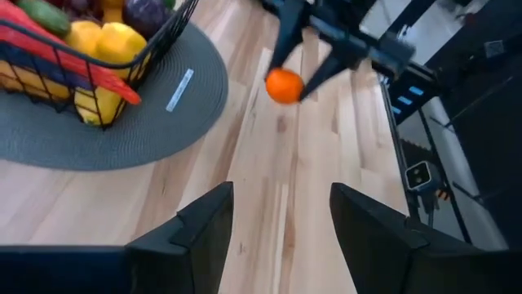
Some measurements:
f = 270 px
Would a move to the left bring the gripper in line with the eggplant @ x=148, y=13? Yep.
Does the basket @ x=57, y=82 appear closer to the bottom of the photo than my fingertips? Nope.
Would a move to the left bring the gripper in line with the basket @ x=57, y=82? Yep.
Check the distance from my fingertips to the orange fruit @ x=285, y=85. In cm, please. Estimated at 20.8 cm.
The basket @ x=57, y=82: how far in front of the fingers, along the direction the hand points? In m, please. It's 0.160 m.
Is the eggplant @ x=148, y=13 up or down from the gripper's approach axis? The gripper should go up.
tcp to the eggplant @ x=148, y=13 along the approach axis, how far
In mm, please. Roughly 259 mm.
